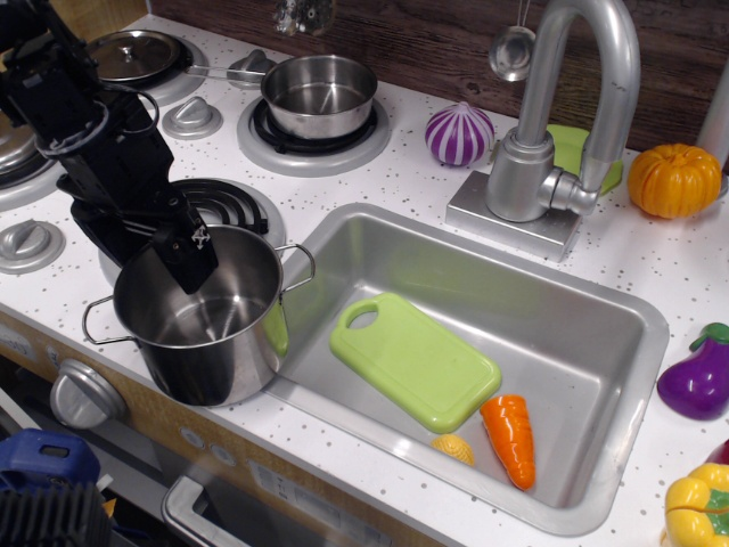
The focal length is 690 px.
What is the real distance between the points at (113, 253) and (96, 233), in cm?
1.9
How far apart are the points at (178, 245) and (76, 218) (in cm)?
7.5
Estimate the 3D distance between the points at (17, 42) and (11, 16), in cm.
2.5
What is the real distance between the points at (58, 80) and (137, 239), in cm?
13.6
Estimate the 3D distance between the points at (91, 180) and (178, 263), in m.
0.062
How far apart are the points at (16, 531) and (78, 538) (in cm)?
1.9
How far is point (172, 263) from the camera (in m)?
0.382
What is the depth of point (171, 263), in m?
0.383
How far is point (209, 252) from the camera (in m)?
0.405
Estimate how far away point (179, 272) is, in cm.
38.8
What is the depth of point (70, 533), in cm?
20.6
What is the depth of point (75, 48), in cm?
33.3
